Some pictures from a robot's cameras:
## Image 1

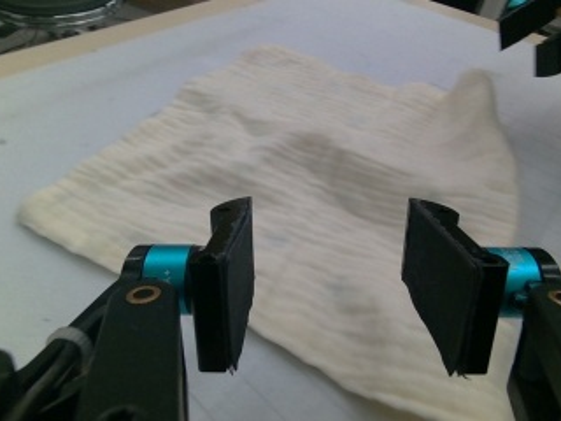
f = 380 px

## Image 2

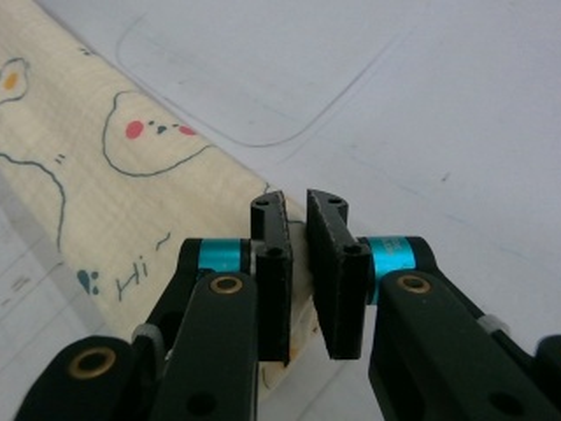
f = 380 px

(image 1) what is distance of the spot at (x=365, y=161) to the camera Roughly 10.9 in.
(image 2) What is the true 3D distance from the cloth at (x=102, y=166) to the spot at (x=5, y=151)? That's roughly 2.6 in.
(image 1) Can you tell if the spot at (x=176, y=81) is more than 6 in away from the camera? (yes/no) yes
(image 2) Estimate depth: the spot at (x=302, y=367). Approximately 5.0 in.
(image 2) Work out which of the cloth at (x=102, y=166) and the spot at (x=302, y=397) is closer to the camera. I'd say the spot at (x=302, y=397).
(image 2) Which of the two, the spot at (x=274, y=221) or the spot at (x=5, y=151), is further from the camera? The spot at (x=5, y=151), it's more distant.
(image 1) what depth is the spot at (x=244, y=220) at 3.5 in or so.
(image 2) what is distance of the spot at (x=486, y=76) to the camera I'd say 6.5 in.
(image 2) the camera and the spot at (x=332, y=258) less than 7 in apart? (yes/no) yes
